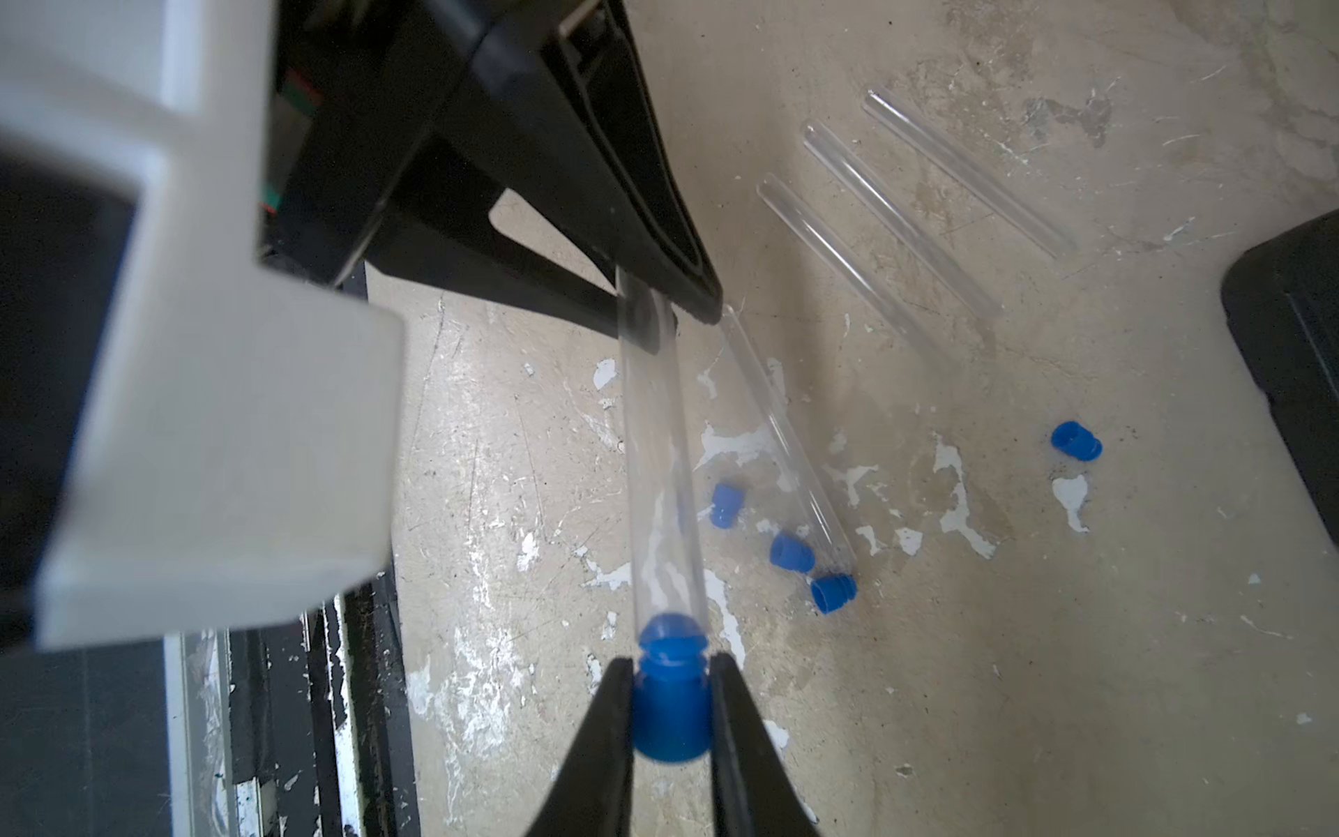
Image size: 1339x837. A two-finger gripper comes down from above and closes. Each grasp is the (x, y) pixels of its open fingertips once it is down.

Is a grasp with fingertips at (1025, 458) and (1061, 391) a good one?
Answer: No

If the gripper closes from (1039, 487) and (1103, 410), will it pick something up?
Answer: Yes

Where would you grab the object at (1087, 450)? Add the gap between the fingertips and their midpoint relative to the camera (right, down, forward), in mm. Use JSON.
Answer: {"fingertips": [[1052, 472], [1087, 421]], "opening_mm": 35, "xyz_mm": [230, 16, 267]}

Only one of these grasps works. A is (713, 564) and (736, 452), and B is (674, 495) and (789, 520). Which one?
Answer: A

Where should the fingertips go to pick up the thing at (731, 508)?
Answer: [[693, 538], [755, 476]]

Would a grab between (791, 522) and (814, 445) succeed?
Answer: No

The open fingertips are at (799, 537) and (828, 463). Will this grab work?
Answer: No

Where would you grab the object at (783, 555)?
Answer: [[781, 582], [799, 524]]

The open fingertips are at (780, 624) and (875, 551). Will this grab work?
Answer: Yes

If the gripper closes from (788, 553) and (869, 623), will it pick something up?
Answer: No

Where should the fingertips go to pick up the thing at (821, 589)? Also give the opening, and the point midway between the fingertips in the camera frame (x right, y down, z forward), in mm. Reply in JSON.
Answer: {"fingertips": [[796, 618], [865, 566]], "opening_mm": 47, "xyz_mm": [89, 88, 254]}

